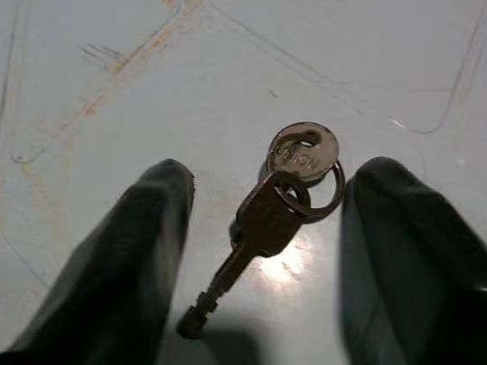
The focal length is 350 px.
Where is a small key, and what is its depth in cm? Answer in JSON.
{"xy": [267, 224], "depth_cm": 9.6}
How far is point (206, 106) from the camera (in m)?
0.116
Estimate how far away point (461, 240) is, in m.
0.063
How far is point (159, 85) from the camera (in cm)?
11.9
